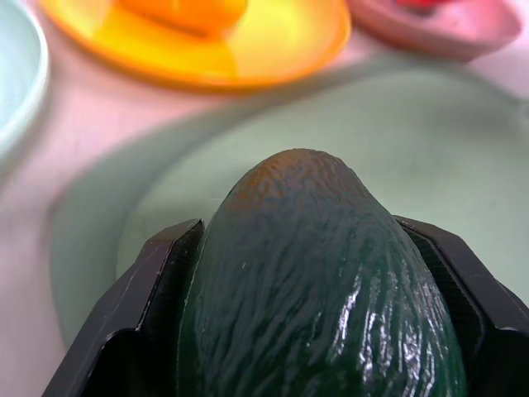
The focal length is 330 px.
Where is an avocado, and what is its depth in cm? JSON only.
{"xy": [315, 299], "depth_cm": 5.5}
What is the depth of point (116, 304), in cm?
6.0
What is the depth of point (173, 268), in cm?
6.9
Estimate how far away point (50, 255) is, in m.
0.11
